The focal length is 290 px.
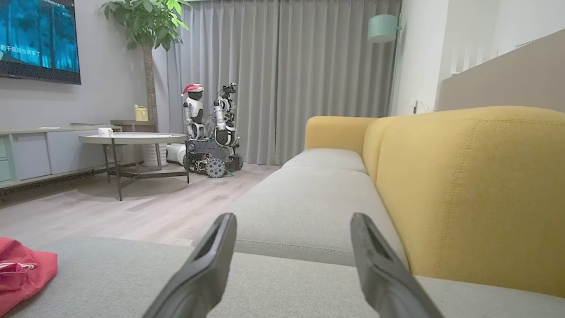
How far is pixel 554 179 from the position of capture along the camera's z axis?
0.512m

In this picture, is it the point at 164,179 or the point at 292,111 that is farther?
the point at 292,111

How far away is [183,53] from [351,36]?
7.158 ft

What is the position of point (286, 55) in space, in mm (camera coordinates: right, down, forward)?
(60, -1272, 3811)

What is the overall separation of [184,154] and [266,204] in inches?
108.02

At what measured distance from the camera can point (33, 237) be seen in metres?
1.461

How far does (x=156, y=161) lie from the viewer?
3396mm

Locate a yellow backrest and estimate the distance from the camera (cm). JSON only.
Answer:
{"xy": [489, 193], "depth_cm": 54.2}

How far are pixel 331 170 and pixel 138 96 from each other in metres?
2.868

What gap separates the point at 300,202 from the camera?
0.926 metres

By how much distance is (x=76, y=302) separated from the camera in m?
0.377

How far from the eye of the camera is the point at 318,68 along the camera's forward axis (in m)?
3.740

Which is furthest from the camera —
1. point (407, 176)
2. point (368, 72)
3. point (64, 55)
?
point (368, 72)

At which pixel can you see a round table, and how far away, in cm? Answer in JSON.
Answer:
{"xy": [133, 139], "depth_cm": 218.0}

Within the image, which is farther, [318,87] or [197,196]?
[318,87]

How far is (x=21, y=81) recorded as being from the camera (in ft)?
7.576

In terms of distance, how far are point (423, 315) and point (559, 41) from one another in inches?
40.15

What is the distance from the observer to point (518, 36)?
142.0 cm

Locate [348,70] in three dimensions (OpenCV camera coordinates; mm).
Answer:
(798, -1056, 3664)
